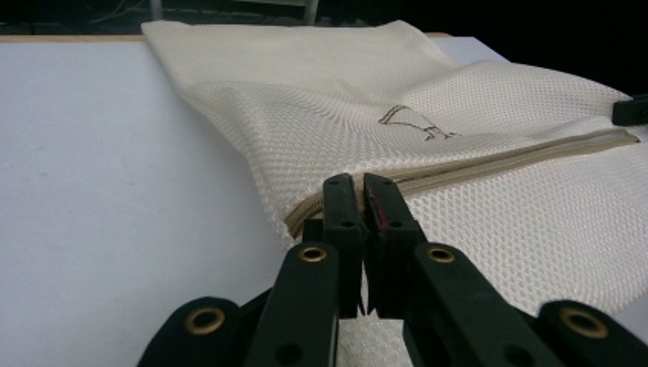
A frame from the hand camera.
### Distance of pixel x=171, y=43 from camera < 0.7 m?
Yes.

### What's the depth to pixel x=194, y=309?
0.060 m.

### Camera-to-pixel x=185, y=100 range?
0.290 m.

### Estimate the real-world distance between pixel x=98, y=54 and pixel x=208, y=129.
0.148 m.

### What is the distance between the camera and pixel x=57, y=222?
0.200 m.

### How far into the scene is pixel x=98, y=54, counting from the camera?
0.320 m.

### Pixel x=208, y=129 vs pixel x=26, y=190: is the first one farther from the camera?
Yes.

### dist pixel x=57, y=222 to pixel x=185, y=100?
0.139 m.

